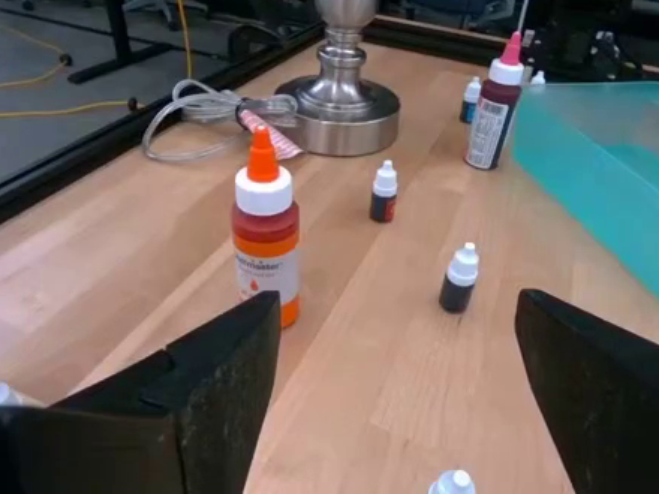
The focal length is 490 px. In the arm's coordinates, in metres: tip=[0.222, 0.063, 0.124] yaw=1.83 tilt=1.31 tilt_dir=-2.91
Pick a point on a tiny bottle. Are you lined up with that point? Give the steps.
Tiny bottle: pixel (387, 177)
Going straight down, the gripper lands: below the image
Gap right in the image ≈ 0.018 m
Gap up in the image ≈ 0.237 m
Image right, in the arm's axes = (cos(yaw), sin(yaw)) = (cos(1.83), sin(1.83)) = (-0.256, 0.967)
Image up, in the arm's axes = (-sin(yaw), cos(yaw)) = (-0.967, -0.256)
Move = gap right * image right + gap up * image up = 0.018 * (-0.256, 0.967) + 0.237 * (-0.967, -0.256) = (-0.234, -0.043) m
Goal = tip + move = (0.222, 0.063) + (-0.234, -0.043) = (-0.012, 0.020) m
Distance to move = sqrt((-0.234)^2 + (-0.043)^2) = 0.238 m
Lined up (within 0.02 m)? 0.238 >= 0.02, so no
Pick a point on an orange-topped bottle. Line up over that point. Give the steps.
Orange-topped bottle: pixel (267, 208)
Going straight down, the gripper lands: below the image
Gap right in the image ≈ -0.050 m
Gap up in the image ≈ 0.118 m
Image right, in the arm's axes = (cos(yaw), sin(yaw)) = (cos(1.83), sin(1.83)) = (-0.256, 0.967)
Image up, in the arm's axes = (-sin(yaw), cos(yaw)) = (-0.967, -0.256)
Move = gap right * image right + gap up * image up = -0.050 * (-0.256, 0.967) + 0.118 * (-0.967, -0.256) = (-0.101, -0.079) m
Goal = tip + move = (0.222, 0.063) + (-0.101, -0.079) = (0.121, -0.016) m
Distance to move = sqrt((-0.101)^2 + (-0.079)^2) = 0.128 m
Lined up to begin with (within 0.02 m)? 0.128 >= 0.02, so no
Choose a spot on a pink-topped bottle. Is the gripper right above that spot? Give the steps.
Pink-topped bottle: pixel (499, 96)
Going straight down, the gripper lands: below the image
Gap right in the image ≈ 0.114 m
Gap up in the image ≈ 0.324 m
Image right, in the arm's axes = (cos(yaw), sin(yaw)) = (cos(1.83), sin(1.83)) = (-0.256, 0.967)
Image up, in the arm's axes = (-sin(yaw), cos(yaw)) = (-0.967, -0.256)
Move = gap right * image right + gap up * image up = 0.114 * (-0.256, 0.967) + 0.324 * (-0.967, -0.256) = (-0.342, 0.027) m
Goal = tip + move = (0.222, 0.063) + (-0.342, 0.027) = (-0.120, 0.090) m
Distance to move = sqrt((-0.342)^2 + 0.027^2) = 0.343 m
Lined up (within 0.02 m)? 0.343 >= 0.02, so no
